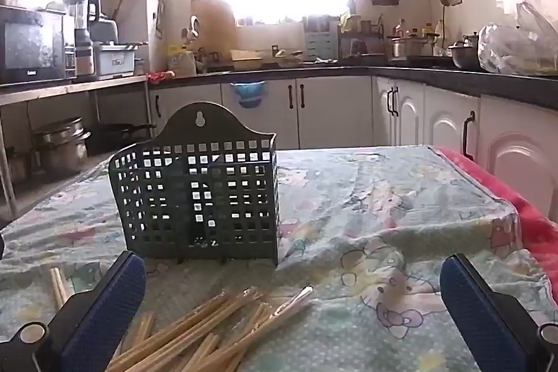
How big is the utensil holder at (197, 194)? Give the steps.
Actual size ≈ 17.6 cm
Opposite edges: (192, 103), (193, 258)
Size in pixels = √((193 − 192)² + (258 − 103)²) = 155 px
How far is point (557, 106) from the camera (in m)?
0.439
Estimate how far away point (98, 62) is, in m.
1.491
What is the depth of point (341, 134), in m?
2.001
